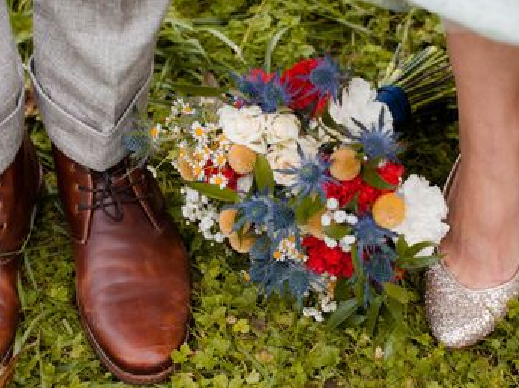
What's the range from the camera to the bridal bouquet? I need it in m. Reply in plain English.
The camera is 1.13 metres from the bridal bouquet.
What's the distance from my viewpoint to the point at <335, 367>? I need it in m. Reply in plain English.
About 1.22 metres from the camera.
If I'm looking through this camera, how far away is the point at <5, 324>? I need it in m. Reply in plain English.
Maybe 1.22 metres.
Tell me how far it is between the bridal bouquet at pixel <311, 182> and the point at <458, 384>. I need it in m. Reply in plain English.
roughly 0.24 metres
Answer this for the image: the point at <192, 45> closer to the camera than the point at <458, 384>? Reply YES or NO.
NO
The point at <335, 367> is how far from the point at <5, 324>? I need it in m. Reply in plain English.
Best guess: 0.30 metres.
